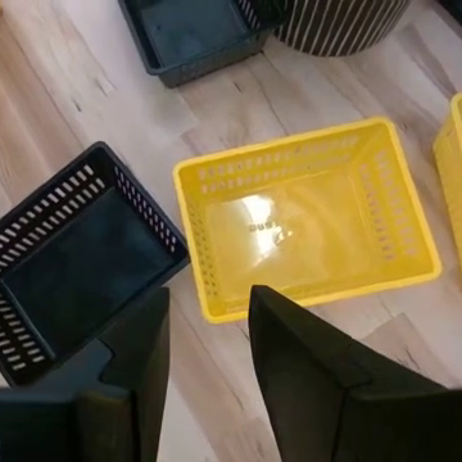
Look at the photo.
Would the gripper need to travel left to come in line with the yellow basket located at column 302, row 212, which stays still?
[a] Yes
[b] No
[b] No
If the robot picked up the yellow basket located at column 302, row 212 and carried it over to the black basket located at column 196, row 36, would it move up or down in the image?
[a] down
[b] up
[b] up
Choose right or left: where is the yellow basket located at column 302, row 212 relative to the black basket located at column 196, row 36 in the photo?
[a] left
[b] right
[b] right
